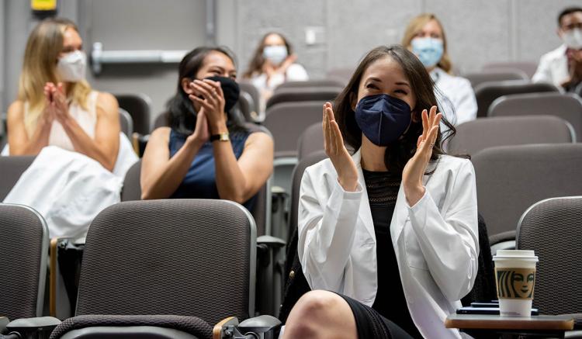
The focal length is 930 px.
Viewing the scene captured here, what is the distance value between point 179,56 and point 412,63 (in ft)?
20.4

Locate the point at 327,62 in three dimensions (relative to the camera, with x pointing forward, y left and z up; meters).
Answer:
(8.91, -0.35, 1.03)

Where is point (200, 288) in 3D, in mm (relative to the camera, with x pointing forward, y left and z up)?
(2896, 282, -373)

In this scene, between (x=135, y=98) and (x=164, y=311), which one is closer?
(x=164, y=311)

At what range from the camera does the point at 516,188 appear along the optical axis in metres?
3.40

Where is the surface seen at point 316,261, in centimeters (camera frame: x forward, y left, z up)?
(252, -7, -25)

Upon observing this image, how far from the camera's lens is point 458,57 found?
8875mm

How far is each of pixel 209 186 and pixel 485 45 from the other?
19.2 ft

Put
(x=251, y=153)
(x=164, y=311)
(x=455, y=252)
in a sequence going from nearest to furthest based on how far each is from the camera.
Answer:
(x=455, y=252) < (x=164, y=311) < (x=251, y=153)

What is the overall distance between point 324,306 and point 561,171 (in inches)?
59.8

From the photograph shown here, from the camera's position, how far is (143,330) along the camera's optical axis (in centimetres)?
246

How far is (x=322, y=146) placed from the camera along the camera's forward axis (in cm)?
414

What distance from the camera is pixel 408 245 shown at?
2.50 metres

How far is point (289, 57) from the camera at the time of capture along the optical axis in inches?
297

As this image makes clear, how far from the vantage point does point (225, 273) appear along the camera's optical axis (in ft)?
9.48

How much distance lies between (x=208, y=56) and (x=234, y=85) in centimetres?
27

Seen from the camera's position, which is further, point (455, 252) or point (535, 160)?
point (535, 160)

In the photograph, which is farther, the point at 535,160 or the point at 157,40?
the point at 157,40

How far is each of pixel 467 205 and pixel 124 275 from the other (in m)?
1.13

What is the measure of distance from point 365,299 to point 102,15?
6.87m

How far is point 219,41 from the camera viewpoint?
8.89 m

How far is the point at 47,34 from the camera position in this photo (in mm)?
4238

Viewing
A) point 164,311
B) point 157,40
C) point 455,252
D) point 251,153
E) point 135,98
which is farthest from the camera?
point 157,40
